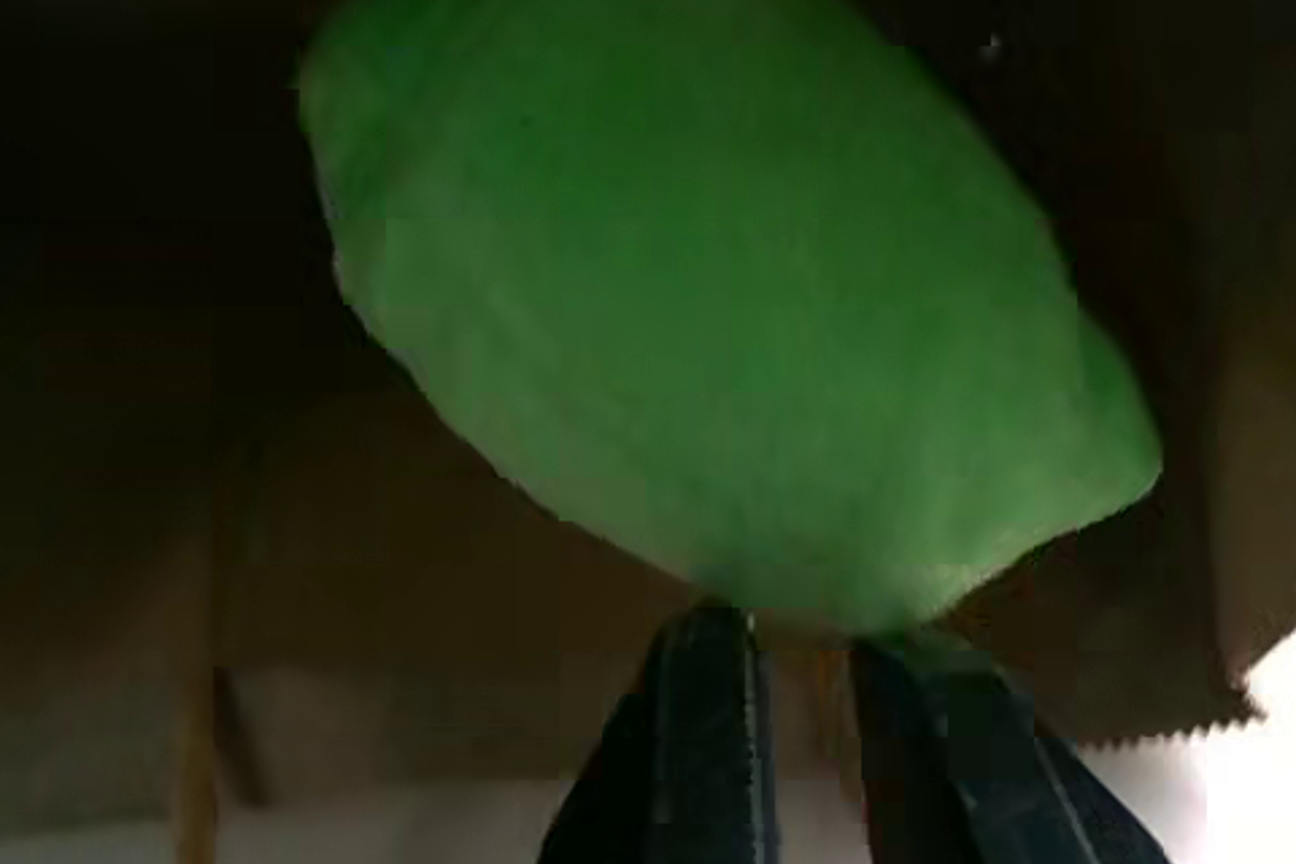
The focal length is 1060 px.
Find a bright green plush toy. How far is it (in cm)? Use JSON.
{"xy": [708, 252], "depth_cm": 8.9}
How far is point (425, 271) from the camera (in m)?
0.091
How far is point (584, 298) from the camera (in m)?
0.090
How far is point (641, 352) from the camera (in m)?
0.090
